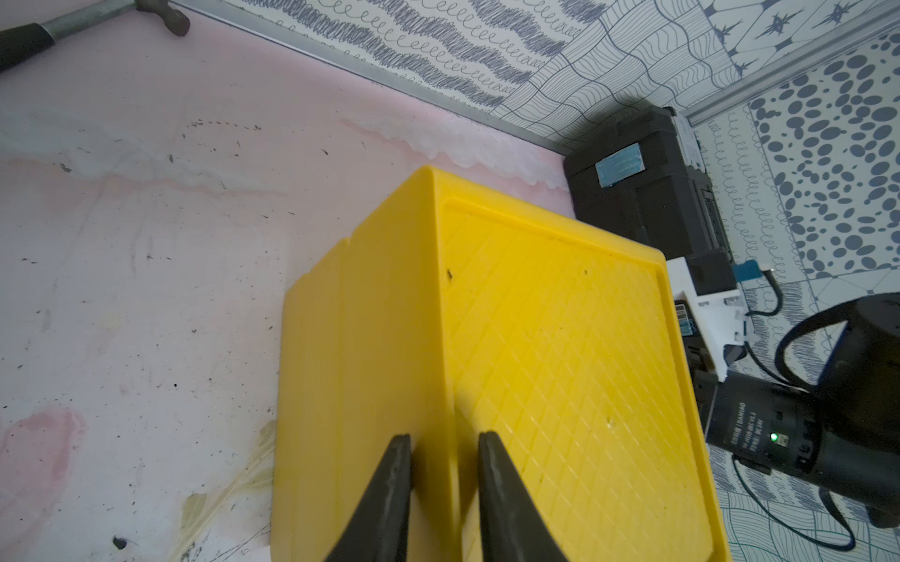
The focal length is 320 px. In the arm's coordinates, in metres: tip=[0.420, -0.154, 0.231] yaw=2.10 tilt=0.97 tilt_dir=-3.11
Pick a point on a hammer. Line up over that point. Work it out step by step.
Hammer: pixel (73, 22)
Going straight down, the gripper lands at: (445, 454)
Error right in the picture ≈ -0.191 m
Error up in the picture ≈ 0.254 m
Picture right, in the arm's axes = (cos(yaw), sin(yaw)) = (cos(2.10), sin(2.10)) = (-0.505, 0.863)
Picture up, in the arm's axes = (-sin(yaw), cos(yaw)) = (-0.863, -0.505)
Move = error right · picture right + error up · picture up = -0.191 · (-0.505, 0.863) + 0.254 · (-0.863, -0.505) = (-0.123, -0.293) m
Goal = tip + move = (0.420, -0.154) + (-0.123, -0.293) = (0.297, -0.447) m
Distance to move = √((-0.123)² + (-0.293)²) = 0.318 m
Lined up before moving (within 0.02 m)? 0.318 ≥ 0.02, so no
